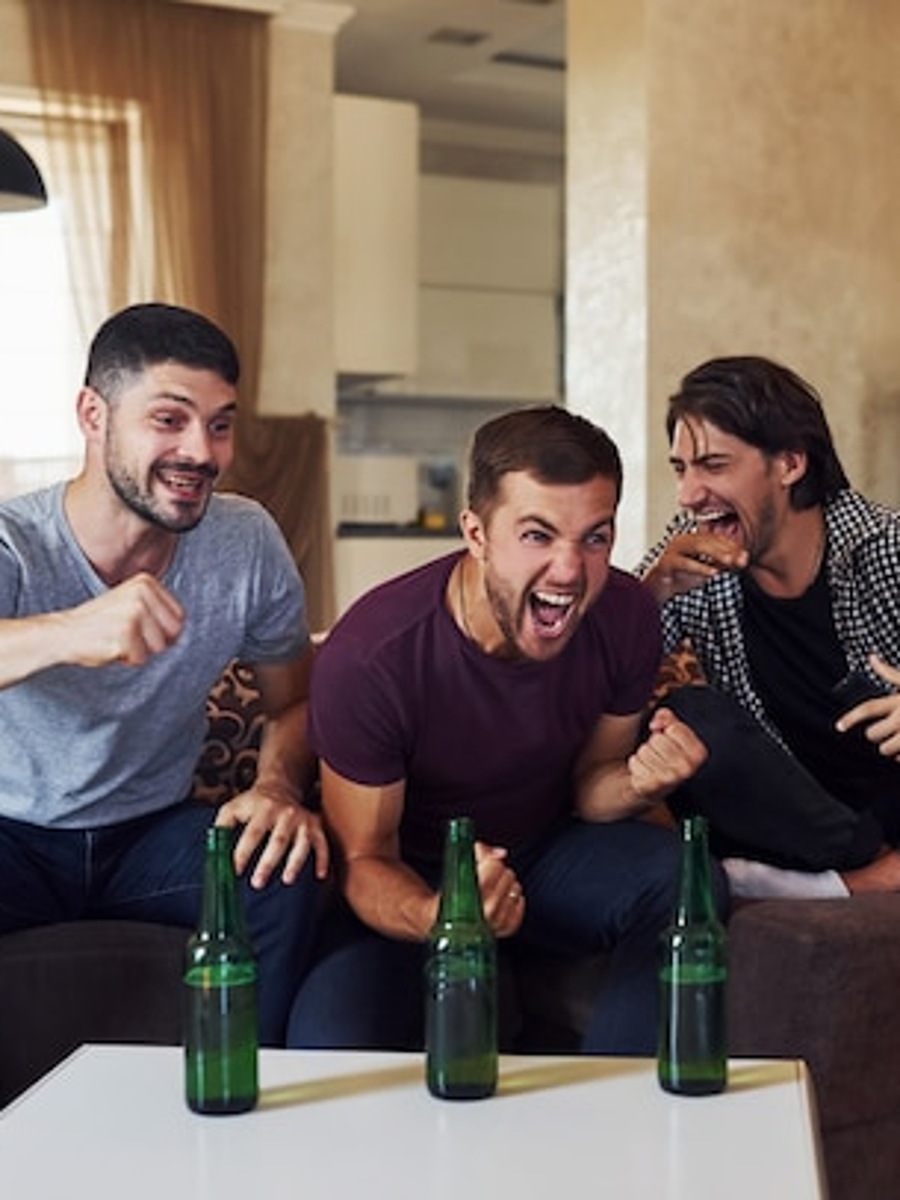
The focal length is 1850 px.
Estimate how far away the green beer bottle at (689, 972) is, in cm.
159.4
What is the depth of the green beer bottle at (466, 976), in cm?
159.6
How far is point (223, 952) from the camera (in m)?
1.57
